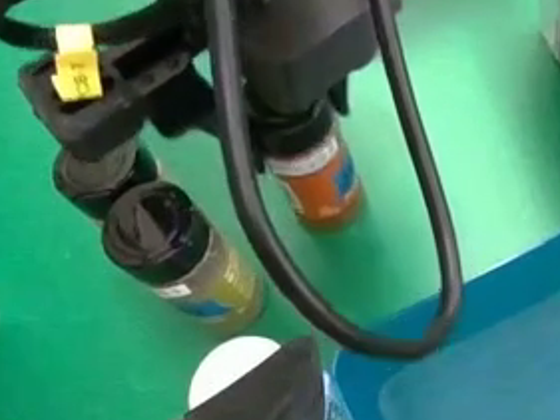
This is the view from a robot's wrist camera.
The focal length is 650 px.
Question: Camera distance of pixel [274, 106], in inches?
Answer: 9.5

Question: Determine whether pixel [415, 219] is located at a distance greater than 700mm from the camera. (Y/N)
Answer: N

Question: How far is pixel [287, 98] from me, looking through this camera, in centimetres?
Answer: 23.4

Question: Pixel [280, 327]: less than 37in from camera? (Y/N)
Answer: Y

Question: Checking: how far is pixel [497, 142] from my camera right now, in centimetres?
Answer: 39.2

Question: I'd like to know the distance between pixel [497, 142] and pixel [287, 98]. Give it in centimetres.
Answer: 20.7

